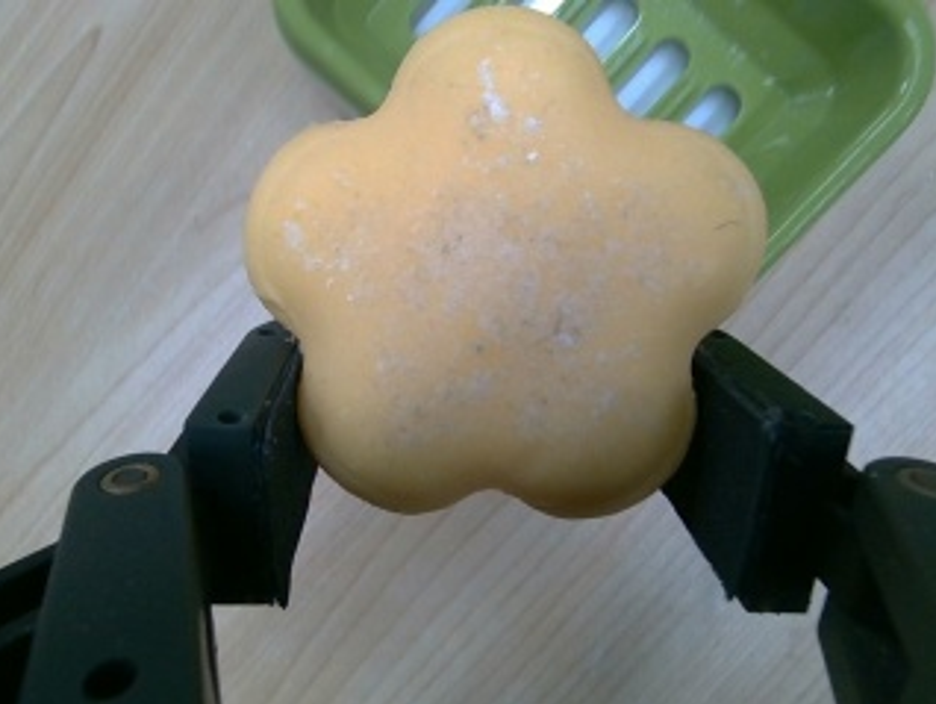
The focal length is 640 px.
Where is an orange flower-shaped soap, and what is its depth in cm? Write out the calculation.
Pixel: (507, 240)
Edges: (299, 136), (686, 434)
Size in the image = sqrt((686 - 299)**2 + (434 - 136)**2) = 488 px
Real size ~ 6.3 cm
Distance = focal length * real size / size in the image = 640 * 6.3 / 488 = 8.3 cm
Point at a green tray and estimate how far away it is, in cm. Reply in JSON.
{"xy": [796, 78], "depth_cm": 14.5}
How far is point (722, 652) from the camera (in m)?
0.18
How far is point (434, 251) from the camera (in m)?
0.08
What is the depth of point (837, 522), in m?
0.07
